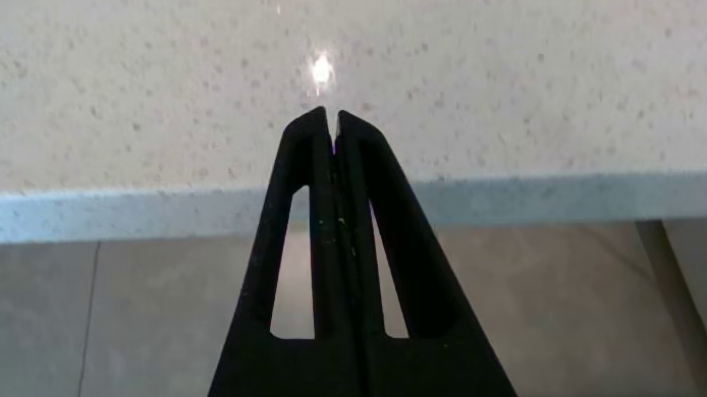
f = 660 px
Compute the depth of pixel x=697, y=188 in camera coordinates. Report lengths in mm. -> 295
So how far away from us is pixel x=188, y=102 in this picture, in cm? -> 29.1
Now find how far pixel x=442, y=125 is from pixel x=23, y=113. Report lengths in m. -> 0.186
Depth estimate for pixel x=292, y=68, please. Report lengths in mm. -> 305
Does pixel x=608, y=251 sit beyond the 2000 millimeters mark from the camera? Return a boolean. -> false
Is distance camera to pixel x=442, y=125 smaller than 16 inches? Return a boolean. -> true
